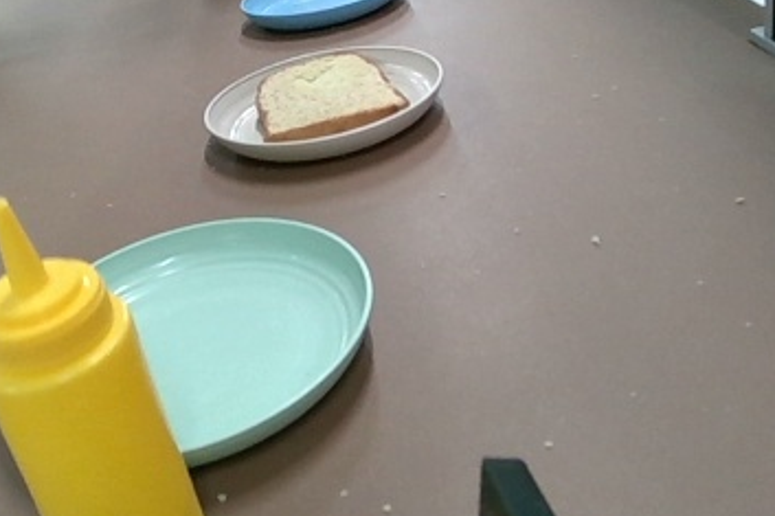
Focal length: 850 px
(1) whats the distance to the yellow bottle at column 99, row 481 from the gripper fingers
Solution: 0.102 m
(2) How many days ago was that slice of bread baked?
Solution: I can't tell from the photo when the bread was baked.
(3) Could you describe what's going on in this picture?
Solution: Three plates sit in a line on a brownish surface scattered with small crumbs: an empty pale green one nearest, a whitish one holding a slice of bread, and a blue one partly cut off at the top. A yellow squeeze bottle with a pointed nozzle stands in the lower left corner. A dark piece, probably part of the gripper, pokes in at the bottom edge.
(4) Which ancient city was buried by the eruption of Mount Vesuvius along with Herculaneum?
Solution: Pompeii
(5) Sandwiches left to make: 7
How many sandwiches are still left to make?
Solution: There are 7 sandwiches left to make.
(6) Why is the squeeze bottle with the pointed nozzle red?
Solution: The squeeze bottle is actually yellow, not red.
